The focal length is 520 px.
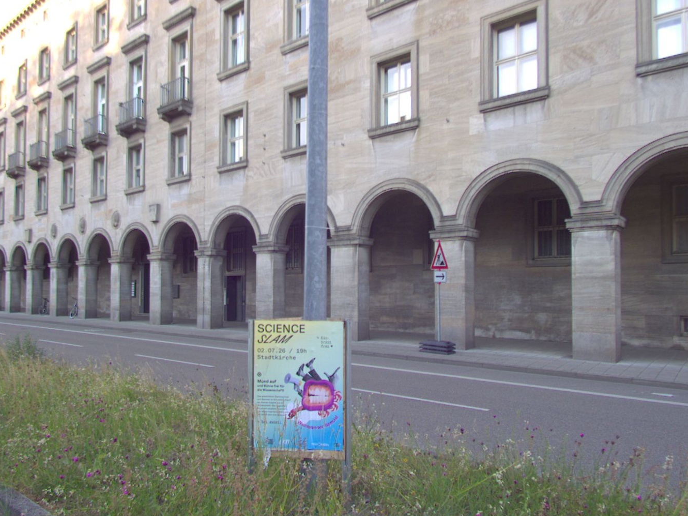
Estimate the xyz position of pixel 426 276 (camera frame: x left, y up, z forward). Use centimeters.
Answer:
(-297, -66, 1928)

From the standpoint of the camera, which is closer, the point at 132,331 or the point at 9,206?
the point at 132,331

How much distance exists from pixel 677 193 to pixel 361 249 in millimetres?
8878

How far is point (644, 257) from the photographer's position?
611 inches

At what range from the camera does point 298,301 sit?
2284 centimetres

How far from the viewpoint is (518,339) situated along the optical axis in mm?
17297

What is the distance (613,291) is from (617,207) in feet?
6.39

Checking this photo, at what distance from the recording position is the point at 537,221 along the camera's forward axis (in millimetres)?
17503

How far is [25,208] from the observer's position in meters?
32.8

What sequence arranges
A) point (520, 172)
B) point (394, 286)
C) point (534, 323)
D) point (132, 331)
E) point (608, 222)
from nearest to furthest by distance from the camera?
1. point (608, 222)
2. point (520, 172)
3. point (534, 323)
4. point (394, 286)
5. point (132, 331)

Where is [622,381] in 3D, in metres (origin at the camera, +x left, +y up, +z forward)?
(-5.52, -2.41, 10.95)

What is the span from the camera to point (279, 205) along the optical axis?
19.1 m

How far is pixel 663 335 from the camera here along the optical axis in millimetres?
15144

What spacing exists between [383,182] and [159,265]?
40.3 feet

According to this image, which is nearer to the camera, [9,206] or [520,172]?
[520,172]

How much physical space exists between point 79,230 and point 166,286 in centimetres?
833

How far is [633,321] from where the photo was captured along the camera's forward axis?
51.0 ft

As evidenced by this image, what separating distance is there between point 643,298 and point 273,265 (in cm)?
1165

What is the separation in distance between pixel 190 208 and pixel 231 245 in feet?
13.2

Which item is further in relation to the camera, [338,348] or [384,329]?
[384,329]

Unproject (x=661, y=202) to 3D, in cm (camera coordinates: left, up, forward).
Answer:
(-870, 147, 1536)

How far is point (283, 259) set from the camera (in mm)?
19583

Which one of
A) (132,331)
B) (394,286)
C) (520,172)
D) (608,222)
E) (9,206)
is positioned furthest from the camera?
(9,206)
